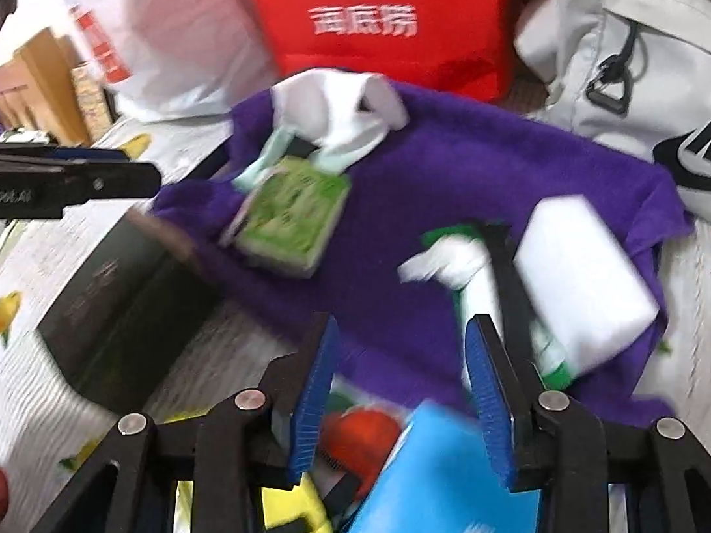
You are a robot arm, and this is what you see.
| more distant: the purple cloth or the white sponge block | The purple cloth. |
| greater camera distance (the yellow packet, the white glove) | The white glove. |
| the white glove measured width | 8.1 cm. |
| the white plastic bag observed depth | 27.8 cm. |
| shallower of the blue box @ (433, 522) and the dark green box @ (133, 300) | The blue box. |
